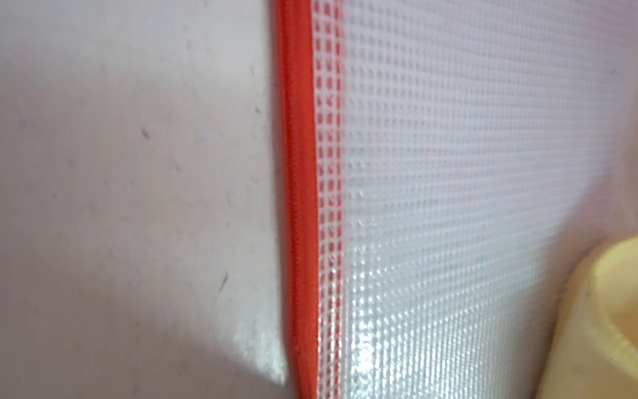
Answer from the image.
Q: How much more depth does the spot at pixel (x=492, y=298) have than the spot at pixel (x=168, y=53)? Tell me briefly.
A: It's 6 centimeters farther away.
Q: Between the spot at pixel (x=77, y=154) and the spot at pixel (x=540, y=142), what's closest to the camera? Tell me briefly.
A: It looks like the spot at pixel (x=77, y=154) is nearer.
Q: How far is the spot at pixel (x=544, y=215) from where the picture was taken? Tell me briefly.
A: Its depth is about 14 centimeters.
